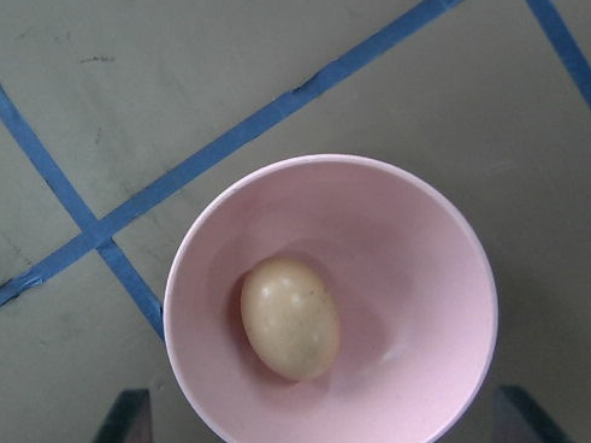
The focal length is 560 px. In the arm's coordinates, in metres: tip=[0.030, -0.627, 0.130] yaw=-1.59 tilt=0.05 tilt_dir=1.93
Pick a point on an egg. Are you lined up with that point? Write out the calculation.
Egg: at (291, 318)
Going straight down, the gripper lands at: (310, 306)
Gap right in the image ~ -0.009 m
Gap up in the image ~ -0.005 m
Image right, in the arm's axes = (cos(yaw), sin(yaw)) = (cos(-1.59), sin(-1.59)) = (-0.019, -1.000)
Image up, in the arm's axes = (-sin(yaw), cos(yaw)) = (1.000, -0.019)
Move = gap right * image right + gap up * image up = -0.009 * (-0.019, -1.000) + (-0.005) * (1.000, -0.019) = (-0.005, 0.009) m
Goal = tip + move = (0.030, -0.627) + (-0.005, 0.009) = (0.025, -0.618) m
Length of the move = sqrt((-0.005)**2 + 0.009**2) = 0.010 m
Lined up (within 0.02 m)? 0.010 < 0.02, so yes
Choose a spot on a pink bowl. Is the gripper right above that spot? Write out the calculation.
Pink bowl: at (451, 272)
Going straight down, the gripper lands at: (310, 306)
Gap right in the image ~ 0.060 m
Gap up in the image ~ 0.016 m
Image right, in the arm's axes = (cos(yaw), sin(yaw)) = (cos(-1.59), sin(-1.59)) = (-0.019, -1.000)
Image up, in the arm's axes = (-sin(yaw), cos(yaw)) = (1.000, -0.019)
Move = gap right * image right + gap up * image up = 0.060 * (-0.019, -1.000) + 0.016 * (1.000, -0.019) = (0.015, -0.060) m
Goal = tip + move = (0.030, -0.627) + (0.015, -0.060) = (0.045, -0.687) m
Length of the move = sqrt(0.015**2 + (-0.060)**2) = 0.062 m
Lined up (within 0.02 m)? 0.062 >= 0.02, so no
